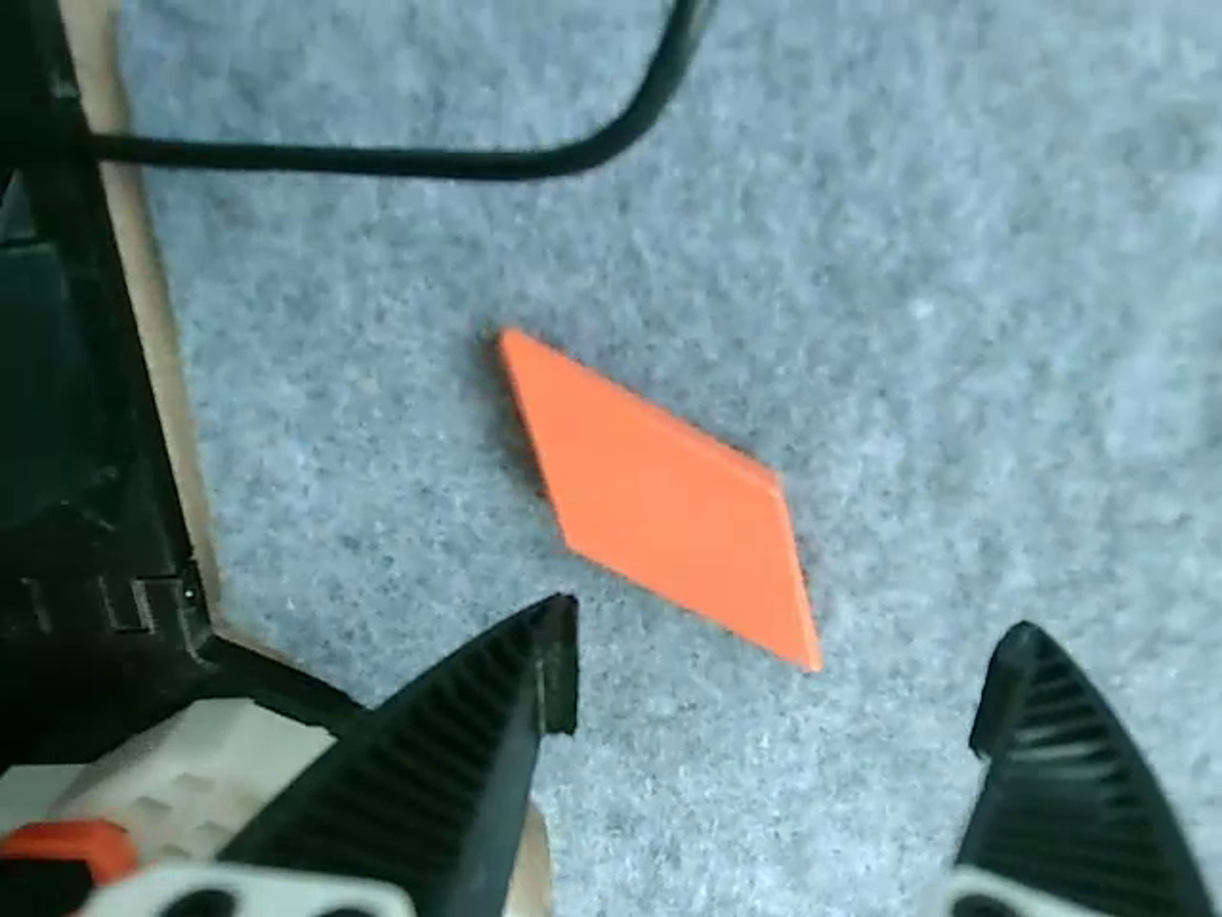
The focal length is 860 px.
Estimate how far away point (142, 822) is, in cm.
12.8
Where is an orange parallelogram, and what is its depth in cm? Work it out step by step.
Location: (655, 501)
Opposite edges: (620, 574), (698, 432)
Span in pixels = sqrt((698 - 620)^2 + (574 - 432)^2) = 162 px
Real span ≈ 2.5 cm
Depth = focal length * real span / span in pixels = 860 * 2.5 / 162 = 13.3 cm
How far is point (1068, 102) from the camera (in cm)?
11.5
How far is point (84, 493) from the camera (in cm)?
12.9
